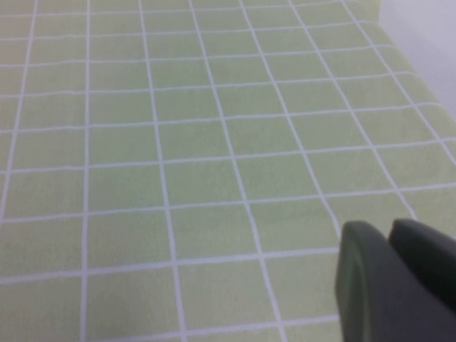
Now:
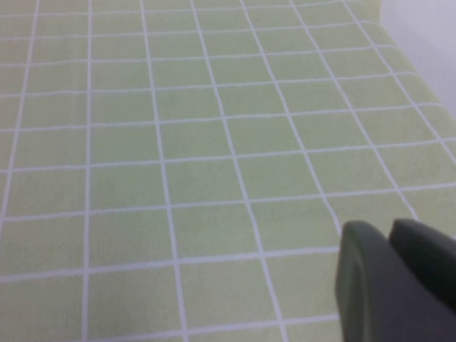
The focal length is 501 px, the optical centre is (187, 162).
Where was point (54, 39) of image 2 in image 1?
[53, 40]
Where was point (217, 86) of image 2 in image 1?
[215, 86]
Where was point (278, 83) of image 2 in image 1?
[277, 83]
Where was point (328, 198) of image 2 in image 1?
[327, 199]
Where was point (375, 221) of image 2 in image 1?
[374, 221]
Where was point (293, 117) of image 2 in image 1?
[292, 117]
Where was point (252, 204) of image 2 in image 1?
[251, 205]
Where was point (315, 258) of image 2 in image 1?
[314, 259]
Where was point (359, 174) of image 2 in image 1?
[358, 174]
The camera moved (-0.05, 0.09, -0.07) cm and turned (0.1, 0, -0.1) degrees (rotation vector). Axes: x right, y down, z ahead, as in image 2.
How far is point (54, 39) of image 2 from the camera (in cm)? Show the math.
In image 1: (53, 40)
Lens distortion: small
Corrected for the turn = (53, 40) rotated by (-0.1, 0, 0.1) degrees = (53, 41)
Parallax in y = 41 - 39 = 2 px, too small to triangulate
Estimated depth ≈ 44.2 cm
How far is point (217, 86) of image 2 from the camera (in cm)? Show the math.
In image 1: (215, 86)
Lens distortion: small
Corrected for the turn = (215, 86) rotated by (-0.1, 0, 0.1) degrees = (215, 87)
Parallax in x = 215 - 217 = -2 px, too small to triangulate
Estimated depth ≈ 40.6 cm
